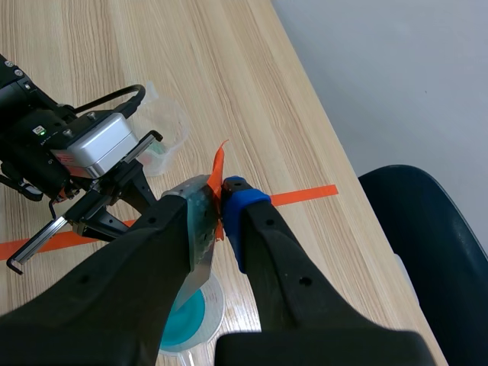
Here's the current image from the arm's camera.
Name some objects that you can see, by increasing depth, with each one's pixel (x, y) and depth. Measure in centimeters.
- clear plastic cup: [187, 353]; 35.6 cm
- orange tape strip: [65, 239]; 36.4 cm
- clear plastic cup: [165, 115]; 50.1 cm
- orange tape strip: [277, 200]; 50.5 cm
- black chair: [446, 265]; 52.4 cm

